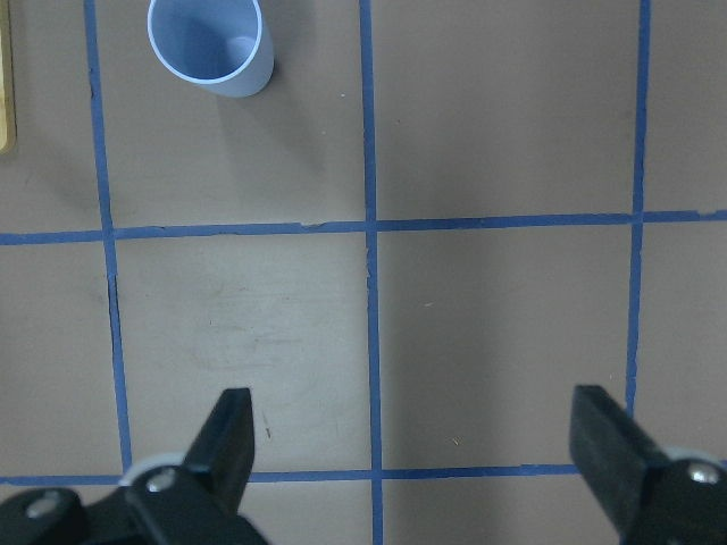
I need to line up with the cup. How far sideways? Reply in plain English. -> 15.5 cm left to line up with the cup.
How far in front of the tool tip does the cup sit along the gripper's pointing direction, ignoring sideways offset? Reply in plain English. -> About 33.0 cm.
